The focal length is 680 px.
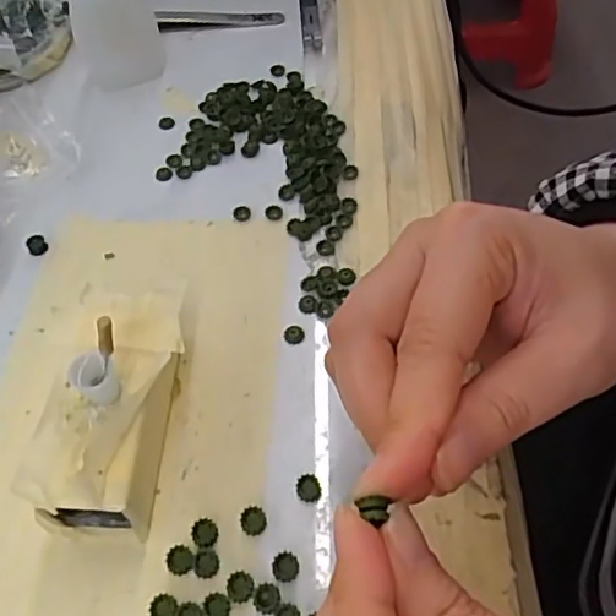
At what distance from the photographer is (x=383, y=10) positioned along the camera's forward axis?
39.5 centimetres

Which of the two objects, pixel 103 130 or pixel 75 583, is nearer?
pixel 75 583

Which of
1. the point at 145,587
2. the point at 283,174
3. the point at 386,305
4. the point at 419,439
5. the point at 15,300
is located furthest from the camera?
the point at 283,174

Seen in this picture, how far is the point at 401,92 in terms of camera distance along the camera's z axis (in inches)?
14.01

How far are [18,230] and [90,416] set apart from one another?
0.395 ft

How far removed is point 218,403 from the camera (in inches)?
10.74

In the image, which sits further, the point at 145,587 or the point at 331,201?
the point at 331,201

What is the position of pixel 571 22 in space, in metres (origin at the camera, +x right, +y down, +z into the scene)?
(0.661, -0.717, 1.645)

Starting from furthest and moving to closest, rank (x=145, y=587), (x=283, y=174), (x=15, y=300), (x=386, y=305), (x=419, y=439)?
(x=283, y=174) > (x=15, y=300) > (x=145, y=587) > (x=386, y=305) > (x=419, y=439)

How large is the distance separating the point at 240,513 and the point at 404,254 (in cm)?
11.1

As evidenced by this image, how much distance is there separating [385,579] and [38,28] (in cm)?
34.7

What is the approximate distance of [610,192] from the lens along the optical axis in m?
0.27

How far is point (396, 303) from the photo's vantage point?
19.7 cm

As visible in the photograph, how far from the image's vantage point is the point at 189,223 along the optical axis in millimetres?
320

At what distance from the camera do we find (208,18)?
0.40 meters

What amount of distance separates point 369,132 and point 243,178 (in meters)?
0.07

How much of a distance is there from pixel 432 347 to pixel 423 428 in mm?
21

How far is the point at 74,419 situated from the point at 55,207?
0.425 feet

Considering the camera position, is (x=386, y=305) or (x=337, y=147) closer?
(x=386, y=305)

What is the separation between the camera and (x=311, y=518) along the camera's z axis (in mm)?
248

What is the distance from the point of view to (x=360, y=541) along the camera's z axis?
165 mm

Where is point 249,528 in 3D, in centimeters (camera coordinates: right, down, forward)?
(-2.0, 7.5, 24.8)

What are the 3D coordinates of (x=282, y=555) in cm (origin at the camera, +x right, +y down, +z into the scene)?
(-0.9, 8.1, 23.9)
